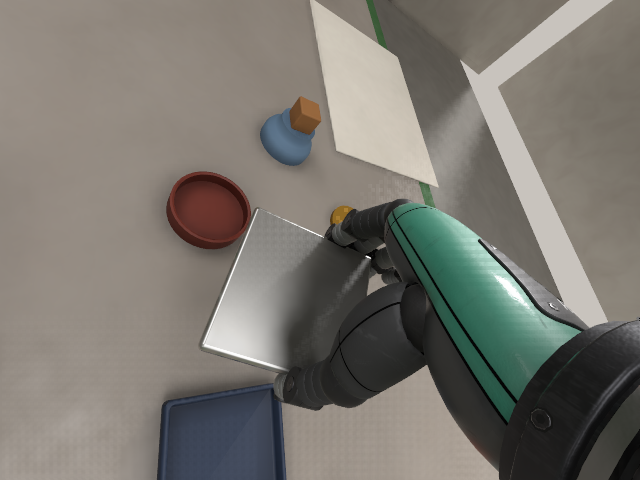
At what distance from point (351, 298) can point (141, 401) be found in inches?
10.70

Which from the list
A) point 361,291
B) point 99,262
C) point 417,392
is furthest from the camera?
point 417,392

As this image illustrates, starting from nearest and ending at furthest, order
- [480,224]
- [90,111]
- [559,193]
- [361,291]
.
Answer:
[361,291], [90,111], [480,224], [559,193]

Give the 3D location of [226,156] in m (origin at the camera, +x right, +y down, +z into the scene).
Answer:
(-0.154, -0.137, 0.490)

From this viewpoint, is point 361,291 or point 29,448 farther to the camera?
point 29,448

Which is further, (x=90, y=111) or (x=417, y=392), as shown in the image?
(x=417, y=392)

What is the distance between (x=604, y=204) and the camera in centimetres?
432.1

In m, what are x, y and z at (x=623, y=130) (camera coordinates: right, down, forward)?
(4.326, -1.561, 4.247)

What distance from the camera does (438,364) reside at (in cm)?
7.9

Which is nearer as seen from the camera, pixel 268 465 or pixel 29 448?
pixel 29 448

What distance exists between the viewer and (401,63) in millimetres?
3409

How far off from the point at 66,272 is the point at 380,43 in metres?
1.133

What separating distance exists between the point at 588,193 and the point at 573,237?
26.94 inches

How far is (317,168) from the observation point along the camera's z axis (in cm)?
60.6

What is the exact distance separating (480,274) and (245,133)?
20.51 inches

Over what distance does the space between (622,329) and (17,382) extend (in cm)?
40.6

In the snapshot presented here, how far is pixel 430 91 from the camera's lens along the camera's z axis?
360.0cm

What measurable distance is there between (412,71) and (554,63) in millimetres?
3426

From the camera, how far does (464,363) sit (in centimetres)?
7.2

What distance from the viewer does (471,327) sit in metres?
0.075

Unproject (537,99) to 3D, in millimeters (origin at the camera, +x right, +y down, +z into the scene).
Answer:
(3798, -2454, 5203)

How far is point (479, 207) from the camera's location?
3.121 metres

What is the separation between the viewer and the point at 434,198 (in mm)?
2637
